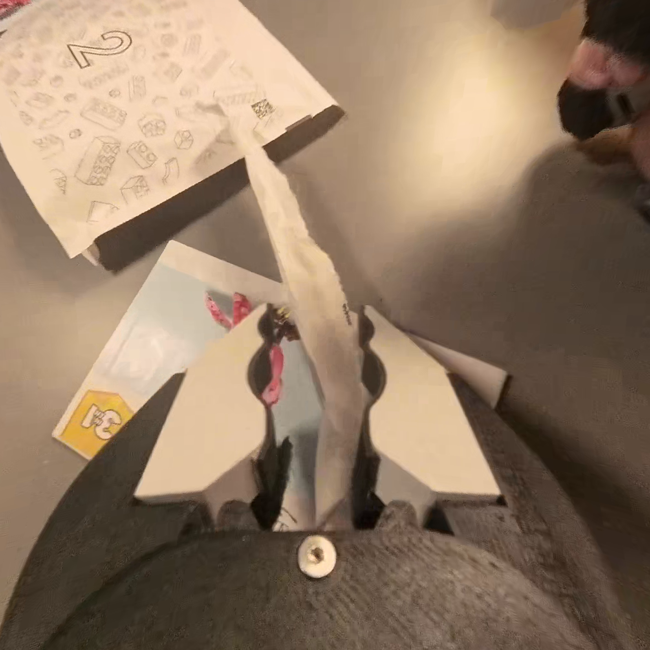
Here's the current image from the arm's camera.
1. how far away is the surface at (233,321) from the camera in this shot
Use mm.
About 171 mm
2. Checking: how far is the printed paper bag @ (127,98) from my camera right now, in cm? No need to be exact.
About 20 cm
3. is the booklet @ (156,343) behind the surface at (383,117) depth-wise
No
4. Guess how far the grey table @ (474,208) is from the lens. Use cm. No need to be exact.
About 17 cm
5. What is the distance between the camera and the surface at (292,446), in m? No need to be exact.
About 0.15 m
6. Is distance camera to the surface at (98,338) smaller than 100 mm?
No
